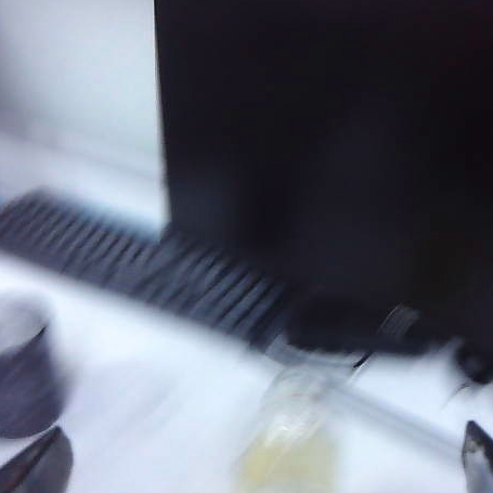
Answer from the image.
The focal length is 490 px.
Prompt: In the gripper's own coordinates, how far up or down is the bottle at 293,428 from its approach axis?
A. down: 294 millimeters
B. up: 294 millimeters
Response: A. down: 294 millimeters

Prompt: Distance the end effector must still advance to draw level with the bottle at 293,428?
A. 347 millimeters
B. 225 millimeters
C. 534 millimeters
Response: B. 225 millimeters

